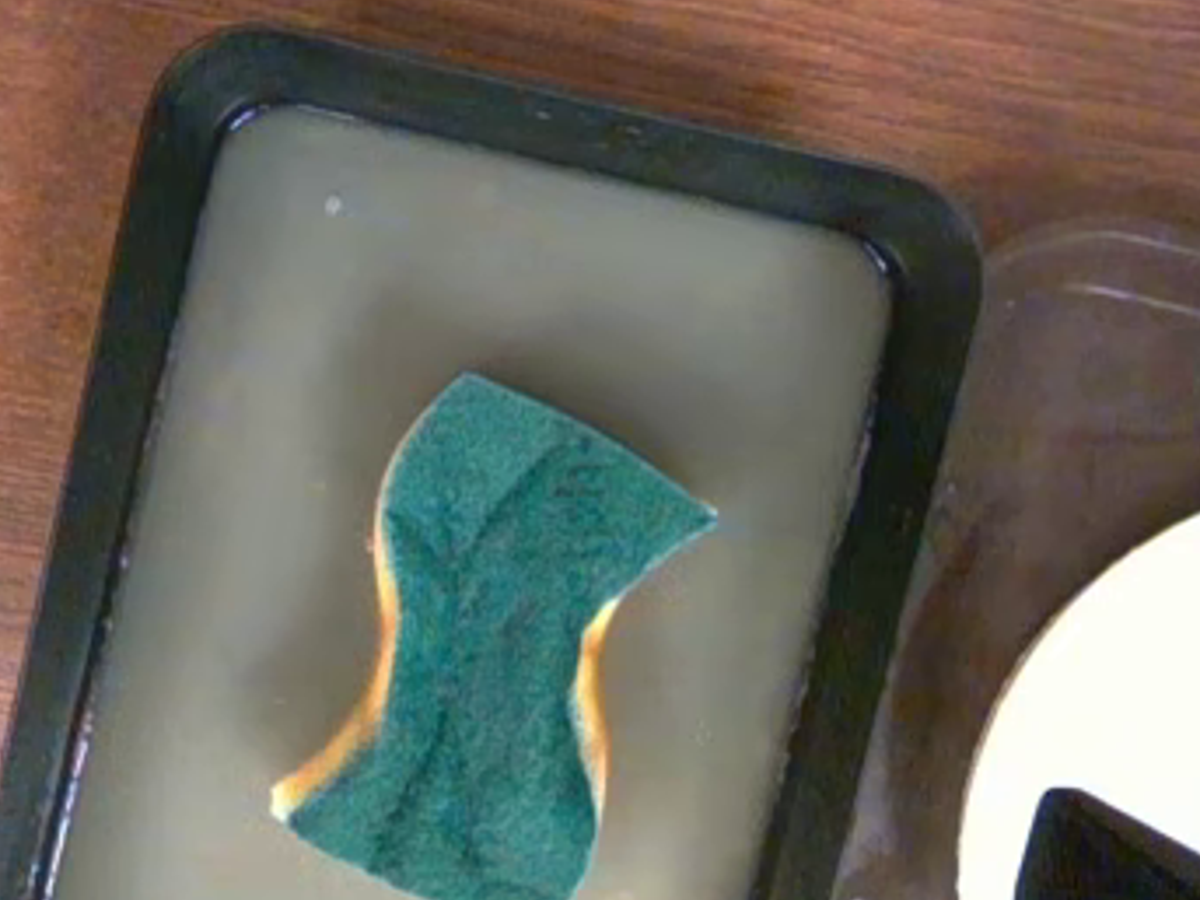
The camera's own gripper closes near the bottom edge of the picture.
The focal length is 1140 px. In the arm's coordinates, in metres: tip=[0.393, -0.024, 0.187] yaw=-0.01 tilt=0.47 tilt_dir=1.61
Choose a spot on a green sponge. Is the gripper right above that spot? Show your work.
Green sponge: at (502, 649)
Spot straight below the gripper: (480, 617)
Gap right in the picture ≈ 0.005 m
Gap up in the picture ≈ -0.007 m
Picture right, in the arm's axes = (cos(yaw), sin(yaw)) = (cos(-0.01), sin(-0.01)) = (1.000, -0.010)
Picture up, in the arm's axes = (-sin(yaw), cos(yaw)) = (0.010, 1.000)
Move = gap right × picture right + gap up × picture up = 0.005 × (1.000, -0.010) + (-0.007) × (0.010, 1.000) = (0.005, -0.007) m
Goal = tip + move = (0.393, -0.024) + (0.005, -0.007) = (0.398, -0.031) m
Distance to move = √(0.005² + (-0.007)²) = 0.009 m
Lined up (within 0.02 m)? 0.009 < 0.02, so yes
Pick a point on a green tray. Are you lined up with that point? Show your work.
Green tray: at (99, 457)
Spot straight below the gripper: (480, 617)
Gap right in the picture ≈ -0.092 m
Gap up in the picture ≈ 0.035 m
Picture right, in the arm's axes = (cos(yaw), sin(yaw)) = (cos(-0.01), sin(-0.01)) = (1.000, -0.010)
Picture up, in the arm's axes = (-sin(yaw), cos(yaw)) = (0.010, 1.000)
Move = gap right × picture right + gap up × picture up = -0.092 × (1.000, -0.010) + 0.035 × (0.010, 1.000) = (-0.092, 0.036) m
Goal = tip + move = (0.393, -0.024) + (-0.092, 0.036) = (0.301, 0.012) m
Distance to move = √((-0.092)² + 0.036²) = 0.099 m
Lined up (within 0.02 m)? 0.099 ≥ 0.02, so no
